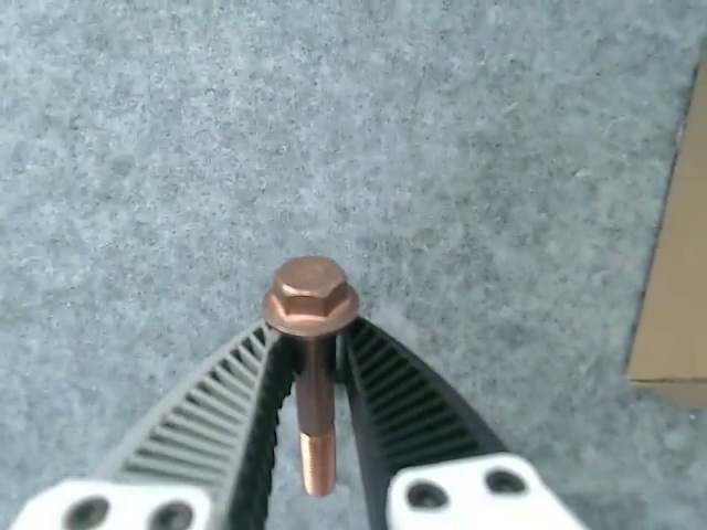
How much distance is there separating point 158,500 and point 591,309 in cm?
15.4

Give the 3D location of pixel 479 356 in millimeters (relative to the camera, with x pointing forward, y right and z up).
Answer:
(169, 43, -29)

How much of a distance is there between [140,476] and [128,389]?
8.9cm

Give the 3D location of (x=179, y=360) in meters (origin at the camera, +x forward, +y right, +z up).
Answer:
(0.161, -0.056, -0.029)

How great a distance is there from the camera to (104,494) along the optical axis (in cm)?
7.3

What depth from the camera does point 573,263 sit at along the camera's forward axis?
0.592 ft

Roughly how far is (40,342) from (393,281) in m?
0.117

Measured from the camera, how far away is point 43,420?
0.514 ft

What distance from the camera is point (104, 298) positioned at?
0.165m

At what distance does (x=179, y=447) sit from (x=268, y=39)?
0.519 feet

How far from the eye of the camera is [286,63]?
0.621 feet

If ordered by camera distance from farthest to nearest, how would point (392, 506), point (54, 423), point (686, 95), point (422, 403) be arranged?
point (686, 95), point (54, 423), point (422, 403), point (392, 506)

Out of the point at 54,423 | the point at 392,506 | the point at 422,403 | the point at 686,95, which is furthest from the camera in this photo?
the point at 686,95

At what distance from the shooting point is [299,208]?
17.8cm

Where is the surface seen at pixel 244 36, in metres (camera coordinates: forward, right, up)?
(0.189, -0.041, 0.088)

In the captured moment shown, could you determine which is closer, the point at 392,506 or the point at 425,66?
the point at 392,506

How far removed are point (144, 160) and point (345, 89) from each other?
0.078 m

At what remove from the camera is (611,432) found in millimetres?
164

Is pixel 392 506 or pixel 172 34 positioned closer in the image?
pixel 392 506

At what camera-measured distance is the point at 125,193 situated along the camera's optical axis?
175 mm

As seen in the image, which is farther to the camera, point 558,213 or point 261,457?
point 558,213

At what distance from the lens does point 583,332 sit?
17.4 centimetres

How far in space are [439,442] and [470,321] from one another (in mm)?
89
